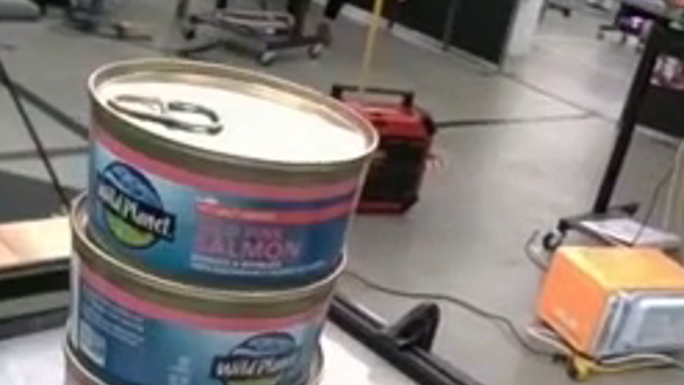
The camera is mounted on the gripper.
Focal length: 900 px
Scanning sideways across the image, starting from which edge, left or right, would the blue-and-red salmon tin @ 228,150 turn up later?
right
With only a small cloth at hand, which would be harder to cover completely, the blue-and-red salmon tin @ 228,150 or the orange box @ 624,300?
the orange box
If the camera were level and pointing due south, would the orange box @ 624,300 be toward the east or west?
west
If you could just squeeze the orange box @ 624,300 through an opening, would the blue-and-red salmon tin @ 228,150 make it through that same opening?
yes
